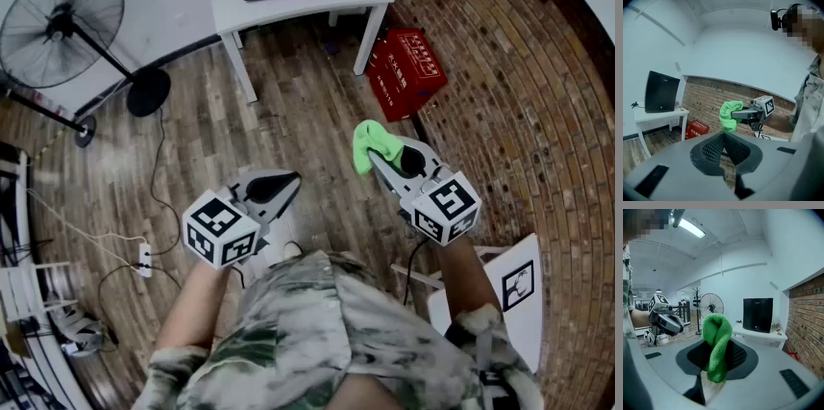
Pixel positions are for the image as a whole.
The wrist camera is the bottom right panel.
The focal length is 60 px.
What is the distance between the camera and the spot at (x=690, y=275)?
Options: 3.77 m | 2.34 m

2.34 m

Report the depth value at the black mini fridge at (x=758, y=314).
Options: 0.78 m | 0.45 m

0.78 m

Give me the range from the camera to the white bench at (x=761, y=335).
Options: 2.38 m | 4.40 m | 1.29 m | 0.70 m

0.70 m

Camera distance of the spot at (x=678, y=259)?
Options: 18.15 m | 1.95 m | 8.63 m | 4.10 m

1.95 m

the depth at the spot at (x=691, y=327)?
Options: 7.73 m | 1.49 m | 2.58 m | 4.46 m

2.58 m

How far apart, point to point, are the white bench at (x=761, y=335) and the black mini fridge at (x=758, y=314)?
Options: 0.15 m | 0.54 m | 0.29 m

0.29 m

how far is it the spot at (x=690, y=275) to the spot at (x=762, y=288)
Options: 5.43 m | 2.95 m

2.95 m

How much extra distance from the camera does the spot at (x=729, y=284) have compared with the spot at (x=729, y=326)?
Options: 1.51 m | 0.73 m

1.51 m

